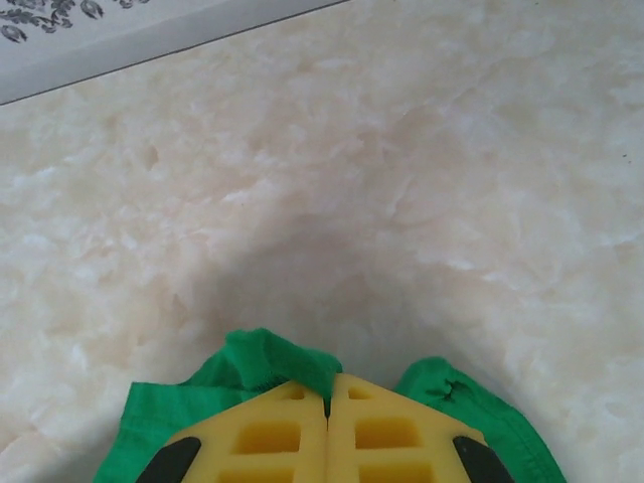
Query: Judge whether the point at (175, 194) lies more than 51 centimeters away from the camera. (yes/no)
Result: No.
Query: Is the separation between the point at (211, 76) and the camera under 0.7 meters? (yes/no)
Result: Yes.
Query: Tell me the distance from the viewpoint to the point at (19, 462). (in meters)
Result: 0.250 meters.
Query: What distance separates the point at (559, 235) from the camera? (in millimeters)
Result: 241 millimeters.
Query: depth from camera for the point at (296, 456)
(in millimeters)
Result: 60 millimeters.
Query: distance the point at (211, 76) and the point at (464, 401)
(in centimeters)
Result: 28.0 centimeters.
